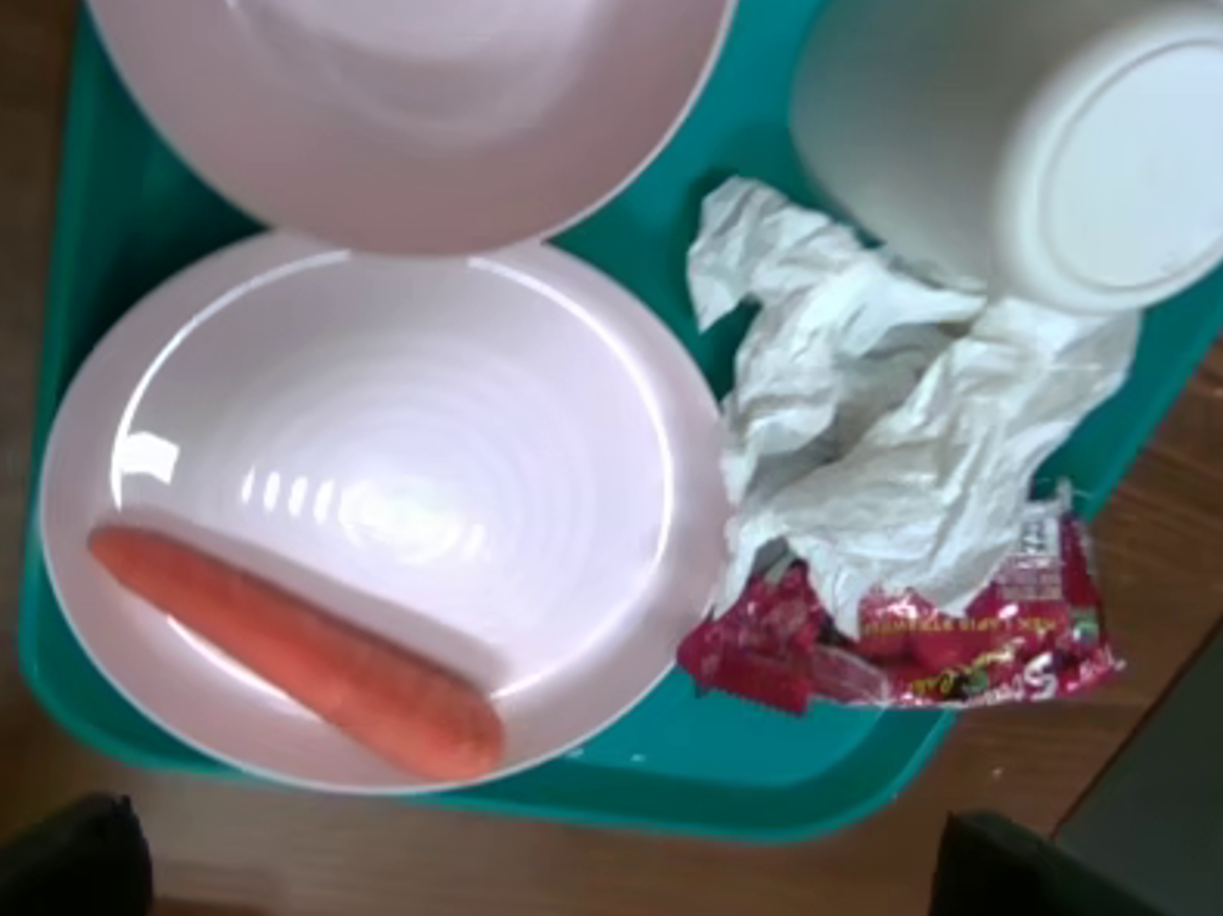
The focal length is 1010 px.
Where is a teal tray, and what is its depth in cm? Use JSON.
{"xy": [715, 768], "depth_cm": 37.0}
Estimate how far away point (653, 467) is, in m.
0.286
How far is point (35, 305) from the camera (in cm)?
25.1
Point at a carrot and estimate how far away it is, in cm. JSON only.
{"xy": [377, 690], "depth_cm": 30.2}
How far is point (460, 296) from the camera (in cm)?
25.4
